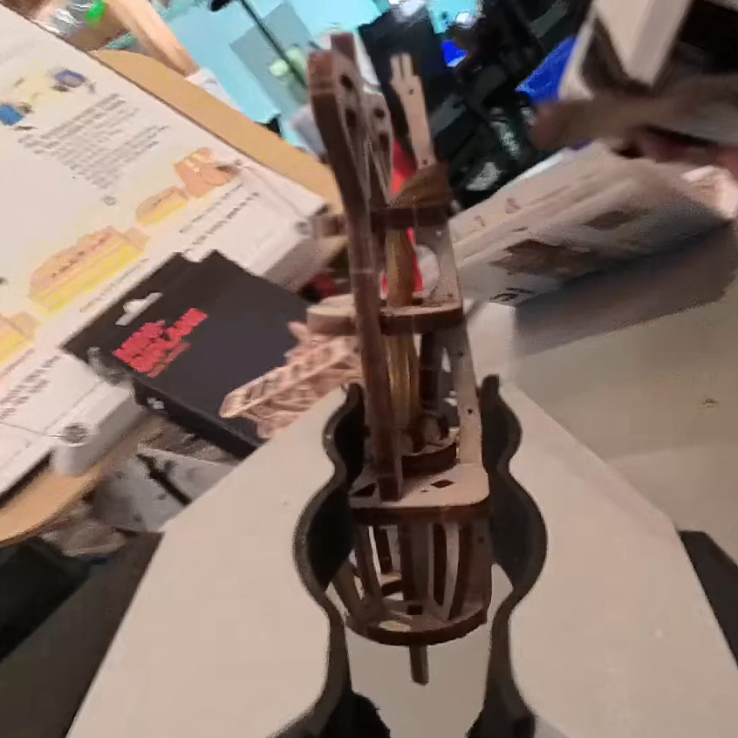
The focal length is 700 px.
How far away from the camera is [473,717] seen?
207 mm

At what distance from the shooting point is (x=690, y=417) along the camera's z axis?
0.840 ft

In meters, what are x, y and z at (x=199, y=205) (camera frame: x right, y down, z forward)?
(-0.106, -0.098, 0.482)

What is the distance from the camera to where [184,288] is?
1.302 feet

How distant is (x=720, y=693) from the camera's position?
0.217 feet

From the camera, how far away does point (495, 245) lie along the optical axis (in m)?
0.395

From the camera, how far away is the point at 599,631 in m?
0.075

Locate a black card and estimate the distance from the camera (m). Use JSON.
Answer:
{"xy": [203, 344], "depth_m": 0.372}

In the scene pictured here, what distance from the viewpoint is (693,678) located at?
2.68 inches

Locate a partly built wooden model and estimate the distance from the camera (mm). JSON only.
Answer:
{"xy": [406, 352], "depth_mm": 130}

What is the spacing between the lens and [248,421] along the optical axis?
34.2cm

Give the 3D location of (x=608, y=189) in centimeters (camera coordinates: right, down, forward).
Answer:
(11.3, -7.9, 33.3)
